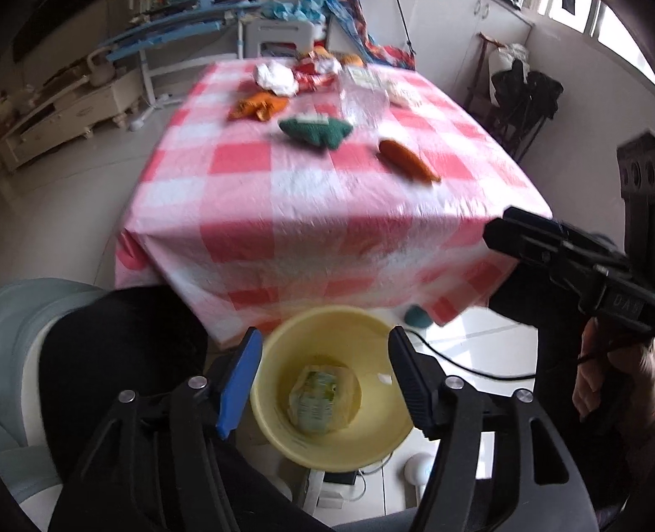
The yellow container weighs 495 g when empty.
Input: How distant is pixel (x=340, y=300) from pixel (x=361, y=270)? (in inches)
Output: Around 3.4 inches, point to point.
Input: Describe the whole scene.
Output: A table with a red and white checkered cover holds a few scattered items, including crumpled wrappers, a dark green object and an orange-brown elongated one. Below it, a round yellow container with a clear packet inside sits between the jaws of a gripper. The room has a pale tiled floor, with furniture and a folded frame in the background.
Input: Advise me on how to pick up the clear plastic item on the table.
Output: Grip it gently to avoid crushing it.
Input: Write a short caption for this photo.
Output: Cluttered checkered table seen past gripper jaws
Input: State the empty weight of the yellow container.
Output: 495 g
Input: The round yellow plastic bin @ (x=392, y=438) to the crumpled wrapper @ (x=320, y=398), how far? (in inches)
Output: 8.5 inches or so.
